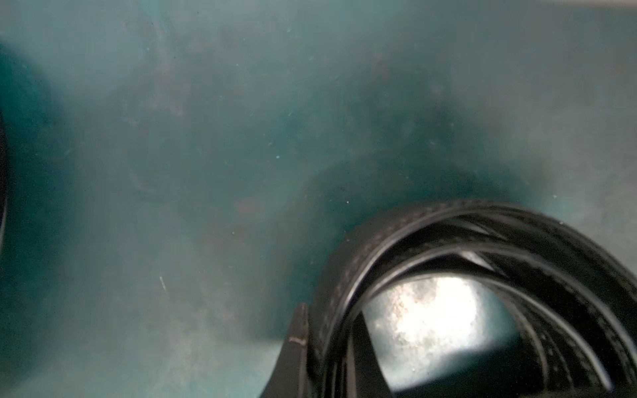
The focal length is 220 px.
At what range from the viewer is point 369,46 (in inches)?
4.09

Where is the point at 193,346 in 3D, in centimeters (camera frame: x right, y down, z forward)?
(-6.2, 7.2, 11.3)

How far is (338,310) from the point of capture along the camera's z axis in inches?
2.69

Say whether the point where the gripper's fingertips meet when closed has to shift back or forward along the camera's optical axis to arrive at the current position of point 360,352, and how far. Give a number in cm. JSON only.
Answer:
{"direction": "back", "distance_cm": 3.3}

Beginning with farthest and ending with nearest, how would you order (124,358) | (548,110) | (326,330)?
(124,358), (548,110), (326,330)

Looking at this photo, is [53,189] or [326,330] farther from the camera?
[53,189]

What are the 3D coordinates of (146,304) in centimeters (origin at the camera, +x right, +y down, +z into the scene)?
(-8.8, 5.4, 11.5)

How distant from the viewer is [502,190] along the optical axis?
9.8 centimetres

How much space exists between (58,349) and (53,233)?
0.059 m

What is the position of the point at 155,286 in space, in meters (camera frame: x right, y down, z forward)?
(-0.083, 0.044, 0.115)

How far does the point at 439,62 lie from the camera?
10.1cm

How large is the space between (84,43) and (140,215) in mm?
92

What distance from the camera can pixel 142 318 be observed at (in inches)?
4.55

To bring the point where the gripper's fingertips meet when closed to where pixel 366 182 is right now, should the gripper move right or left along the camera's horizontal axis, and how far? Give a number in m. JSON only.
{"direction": "right", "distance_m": 0.024}

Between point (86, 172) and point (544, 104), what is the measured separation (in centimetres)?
22.5

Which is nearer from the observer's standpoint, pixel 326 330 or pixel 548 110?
pixel 326 330

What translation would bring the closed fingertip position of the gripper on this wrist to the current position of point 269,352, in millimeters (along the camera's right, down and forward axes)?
(-23, 22, 14)

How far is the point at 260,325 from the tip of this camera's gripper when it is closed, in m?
0.033

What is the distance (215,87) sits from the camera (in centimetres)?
11.2

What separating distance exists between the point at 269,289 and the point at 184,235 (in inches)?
1.98

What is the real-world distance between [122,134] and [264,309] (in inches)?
4.43

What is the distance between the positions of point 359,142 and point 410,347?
92 mm

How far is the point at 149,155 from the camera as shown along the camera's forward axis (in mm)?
115

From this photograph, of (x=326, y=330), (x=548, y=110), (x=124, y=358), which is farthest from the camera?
(x=124, y=358)

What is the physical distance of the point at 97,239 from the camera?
11.8 centimetres

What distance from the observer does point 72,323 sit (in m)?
0.120
